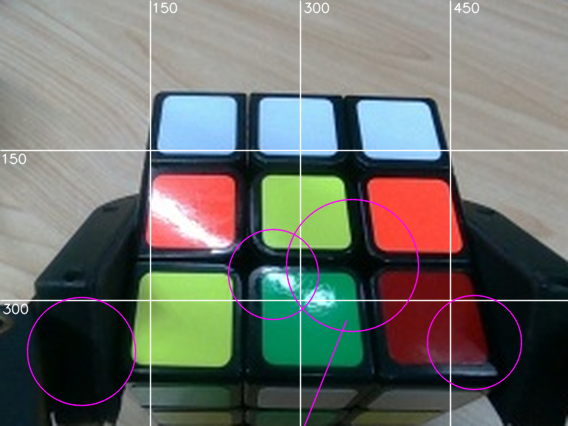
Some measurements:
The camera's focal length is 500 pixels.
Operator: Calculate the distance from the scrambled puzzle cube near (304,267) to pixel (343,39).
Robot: about 7.1 inches
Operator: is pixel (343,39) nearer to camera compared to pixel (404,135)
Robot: nope
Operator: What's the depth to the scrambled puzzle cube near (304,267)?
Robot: about 2.8 inches
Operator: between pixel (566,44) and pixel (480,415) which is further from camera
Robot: pixel (566,44)
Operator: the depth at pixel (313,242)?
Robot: about 2.8 inches
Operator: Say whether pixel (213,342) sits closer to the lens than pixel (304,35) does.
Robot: yep
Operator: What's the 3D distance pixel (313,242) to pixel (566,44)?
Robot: about 8.6 inches
